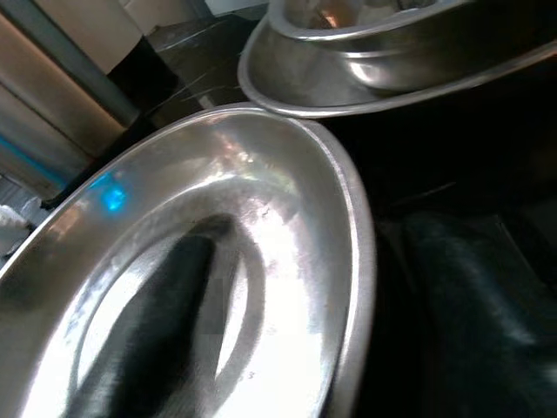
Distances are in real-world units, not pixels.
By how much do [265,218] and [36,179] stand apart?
0.694 ft

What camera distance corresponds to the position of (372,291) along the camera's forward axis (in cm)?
7.2

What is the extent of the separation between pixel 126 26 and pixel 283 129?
31.4 cm

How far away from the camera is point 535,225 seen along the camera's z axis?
0.103m

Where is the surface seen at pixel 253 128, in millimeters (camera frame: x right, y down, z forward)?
(-10, -30, 146)

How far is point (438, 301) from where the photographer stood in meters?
0.072

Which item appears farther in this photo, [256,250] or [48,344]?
[48,344]

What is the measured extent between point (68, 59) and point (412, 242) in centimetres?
26.5

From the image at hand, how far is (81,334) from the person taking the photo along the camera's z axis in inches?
6.58

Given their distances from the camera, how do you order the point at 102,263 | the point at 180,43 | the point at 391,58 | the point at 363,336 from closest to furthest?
the point at 363,336 < the point at 391,58 < the point at 102,263 < the point at 180,43

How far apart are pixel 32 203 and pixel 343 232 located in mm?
279

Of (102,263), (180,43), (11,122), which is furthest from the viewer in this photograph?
(180,43)

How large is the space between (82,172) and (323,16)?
0.200m

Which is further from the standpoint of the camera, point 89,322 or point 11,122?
point 11,122

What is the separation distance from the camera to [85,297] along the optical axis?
7.21 inches

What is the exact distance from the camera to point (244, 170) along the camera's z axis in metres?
0.165

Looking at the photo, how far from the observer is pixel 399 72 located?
12.7 centimetres

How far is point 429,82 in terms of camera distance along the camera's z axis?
12.2 cm

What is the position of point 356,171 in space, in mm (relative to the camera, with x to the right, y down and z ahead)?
(22, -8, 97)

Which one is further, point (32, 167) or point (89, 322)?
point (32, 167)

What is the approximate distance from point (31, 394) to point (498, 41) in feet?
0.772

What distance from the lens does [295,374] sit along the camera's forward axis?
3.96 inches

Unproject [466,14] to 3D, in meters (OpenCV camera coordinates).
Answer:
(0.054, -0.053, 0.098)
